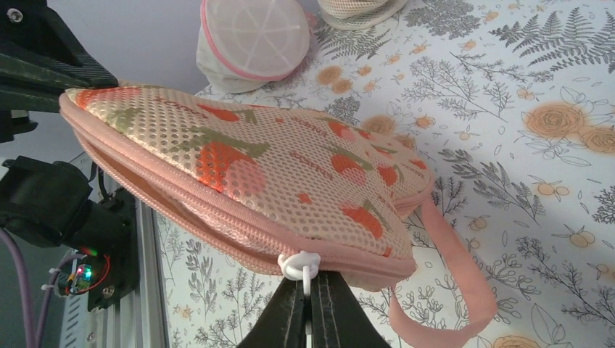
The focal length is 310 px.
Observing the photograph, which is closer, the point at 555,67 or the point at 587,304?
the point at 587,304

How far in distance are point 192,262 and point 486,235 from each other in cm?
31.7

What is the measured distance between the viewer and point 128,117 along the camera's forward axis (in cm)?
10.1

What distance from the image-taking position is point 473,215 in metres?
0.273

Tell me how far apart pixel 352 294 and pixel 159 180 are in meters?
0.061

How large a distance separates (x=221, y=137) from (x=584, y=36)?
16.42 inches

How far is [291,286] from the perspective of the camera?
0.261 ft

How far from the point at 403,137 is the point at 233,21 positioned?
1.000 ft

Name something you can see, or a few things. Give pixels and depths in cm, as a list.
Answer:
- laundry bag (239, 167): 9.9 cm

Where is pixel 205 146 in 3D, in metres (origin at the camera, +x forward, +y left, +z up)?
(0.101, 0.034, 0.010)

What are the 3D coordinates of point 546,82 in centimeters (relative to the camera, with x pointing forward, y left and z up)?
(31.8, -24.5, 9.8)

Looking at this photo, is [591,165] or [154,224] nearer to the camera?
[591,165]

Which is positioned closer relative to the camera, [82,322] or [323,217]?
[323,217]

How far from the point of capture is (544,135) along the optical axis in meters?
0.288

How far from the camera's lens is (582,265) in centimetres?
22.4

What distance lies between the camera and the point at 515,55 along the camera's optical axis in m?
0.354

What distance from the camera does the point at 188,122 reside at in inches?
4.38

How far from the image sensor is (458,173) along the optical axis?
0.987ft
